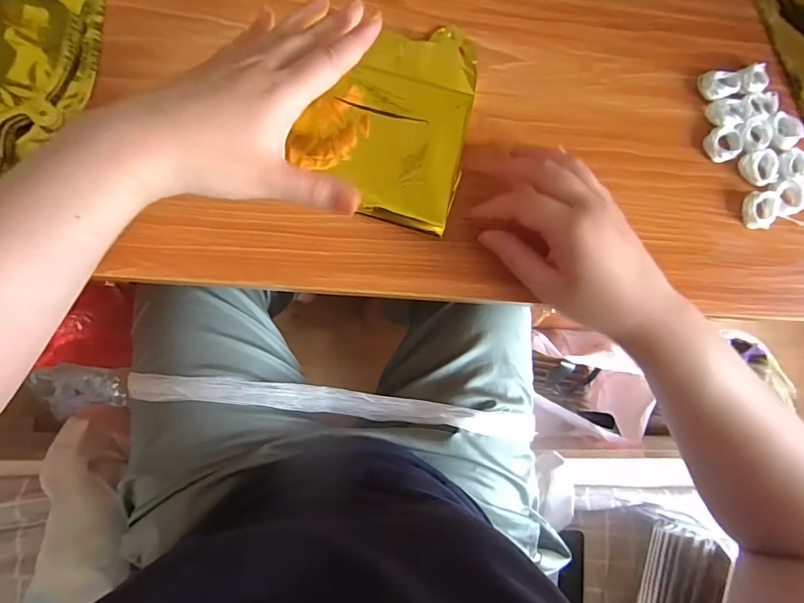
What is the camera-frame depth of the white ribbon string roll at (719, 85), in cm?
37.7
